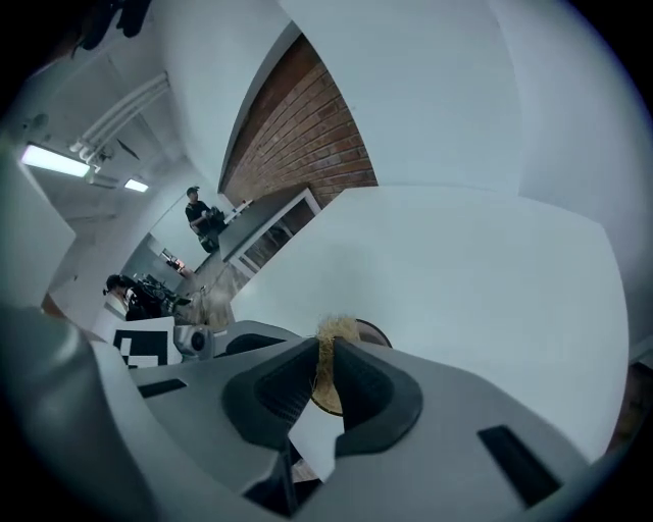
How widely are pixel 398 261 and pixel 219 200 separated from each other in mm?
5827

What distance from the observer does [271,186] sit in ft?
4.951

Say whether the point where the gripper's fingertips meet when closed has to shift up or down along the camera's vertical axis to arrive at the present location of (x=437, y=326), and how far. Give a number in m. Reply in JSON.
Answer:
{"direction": "down", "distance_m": 0.030}

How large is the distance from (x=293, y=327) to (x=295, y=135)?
1004 mm

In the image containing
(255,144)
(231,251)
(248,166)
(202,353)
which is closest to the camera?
(202,353)

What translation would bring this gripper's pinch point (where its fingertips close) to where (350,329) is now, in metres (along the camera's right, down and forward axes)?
(0.024, 0.000, 0.009)

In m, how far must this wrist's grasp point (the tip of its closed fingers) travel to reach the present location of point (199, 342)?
0.116

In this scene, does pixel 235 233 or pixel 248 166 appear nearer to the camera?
pixel 235 233

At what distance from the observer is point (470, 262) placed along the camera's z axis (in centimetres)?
19.1

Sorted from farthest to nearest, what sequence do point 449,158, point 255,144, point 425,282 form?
1. point 255,144
2. point 449,158
3. point 425,282

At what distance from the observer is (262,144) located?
0.998 m

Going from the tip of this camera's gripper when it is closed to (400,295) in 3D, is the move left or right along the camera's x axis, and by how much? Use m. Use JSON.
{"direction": "right", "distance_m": 0.117}

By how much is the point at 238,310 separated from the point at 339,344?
39.2 centimetres

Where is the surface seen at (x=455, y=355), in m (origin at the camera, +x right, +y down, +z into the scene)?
(0.150, 0.110, 0.135)

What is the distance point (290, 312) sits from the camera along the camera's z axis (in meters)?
0.300

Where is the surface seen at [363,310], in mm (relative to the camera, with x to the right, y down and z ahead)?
(55, 76, 234)

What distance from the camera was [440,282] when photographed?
20.1 cm

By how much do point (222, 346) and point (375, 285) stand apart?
231 millimetres

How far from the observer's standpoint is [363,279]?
0.272m

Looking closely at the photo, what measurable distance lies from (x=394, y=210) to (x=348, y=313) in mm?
278

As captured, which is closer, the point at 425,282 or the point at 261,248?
the point at 425,282

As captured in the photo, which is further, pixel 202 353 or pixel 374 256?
pixel 374 256

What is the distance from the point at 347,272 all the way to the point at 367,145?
397mm

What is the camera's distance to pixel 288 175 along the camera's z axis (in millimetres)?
1161

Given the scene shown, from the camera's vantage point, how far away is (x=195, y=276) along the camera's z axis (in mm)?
4212

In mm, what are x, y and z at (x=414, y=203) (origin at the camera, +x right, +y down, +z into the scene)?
(215, -148, 342)

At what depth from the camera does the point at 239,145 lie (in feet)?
3.993
